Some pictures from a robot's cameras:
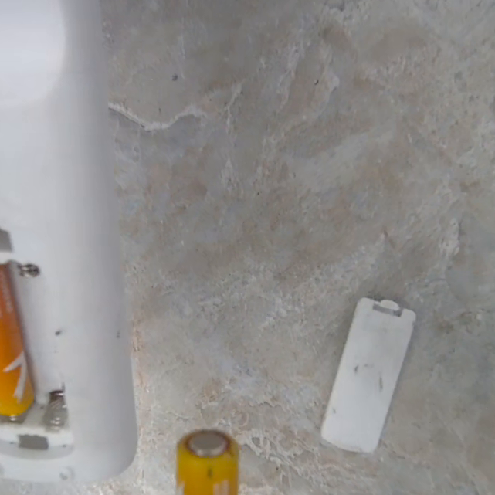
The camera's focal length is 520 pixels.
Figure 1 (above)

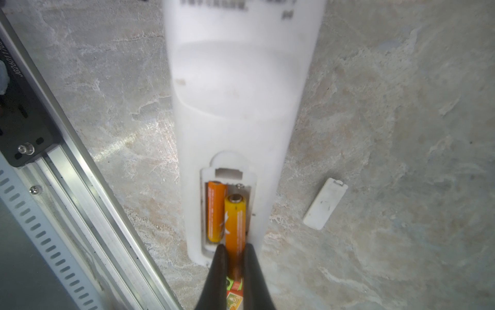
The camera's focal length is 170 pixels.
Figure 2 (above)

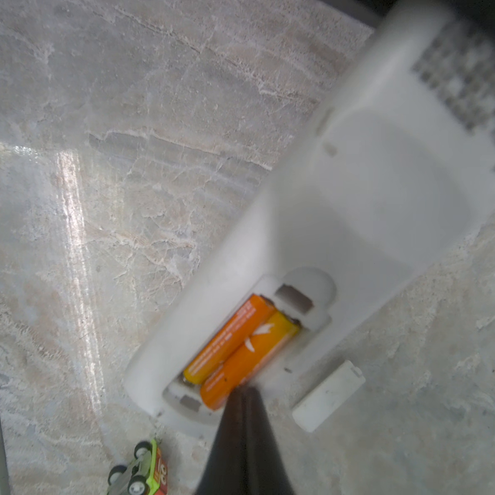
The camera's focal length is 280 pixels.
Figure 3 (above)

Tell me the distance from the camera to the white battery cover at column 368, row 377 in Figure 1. The white battery cover at column 368, row 377 in Figure 1 sits about 21.8 cm away.
